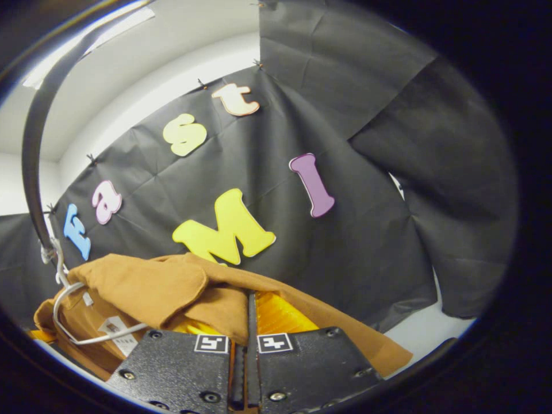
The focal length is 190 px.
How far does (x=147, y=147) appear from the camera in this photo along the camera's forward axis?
733 millimetres

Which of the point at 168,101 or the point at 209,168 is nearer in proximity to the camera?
the point at 209,168

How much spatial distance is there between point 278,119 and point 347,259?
829 mm

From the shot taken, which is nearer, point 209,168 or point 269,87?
point 209,168

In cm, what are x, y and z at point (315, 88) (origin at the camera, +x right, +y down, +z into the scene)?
(23.9, -68.3, 74.6)

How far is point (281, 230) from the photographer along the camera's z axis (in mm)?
721

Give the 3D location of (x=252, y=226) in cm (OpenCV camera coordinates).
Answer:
(-9.2, 8.5, 71.0)

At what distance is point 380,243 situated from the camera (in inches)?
30.38

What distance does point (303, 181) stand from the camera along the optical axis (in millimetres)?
773

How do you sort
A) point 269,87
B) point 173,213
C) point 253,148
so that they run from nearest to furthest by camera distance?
point 173,213 < point 253,148 < point 269,87

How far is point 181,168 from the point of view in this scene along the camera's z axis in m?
0.733

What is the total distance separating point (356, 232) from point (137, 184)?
1.049 m

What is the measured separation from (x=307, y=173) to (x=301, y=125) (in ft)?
1.022

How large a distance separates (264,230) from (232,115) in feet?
2.229

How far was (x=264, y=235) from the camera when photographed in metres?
0.710

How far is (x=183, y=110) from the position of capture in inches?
32.22

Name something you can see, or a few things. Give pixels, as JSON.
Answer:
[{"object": "rail", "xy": [31, 172]}, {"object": "white hanger", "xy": [57, 310]}]

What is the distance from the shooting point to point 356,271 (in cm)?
76.6
